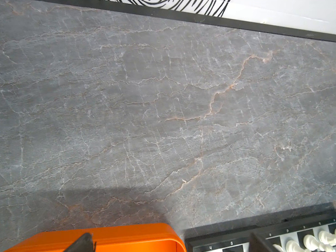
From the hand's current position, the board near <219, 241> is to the right.
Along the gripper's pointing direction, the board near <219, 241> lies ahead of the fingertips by 3.4 in.
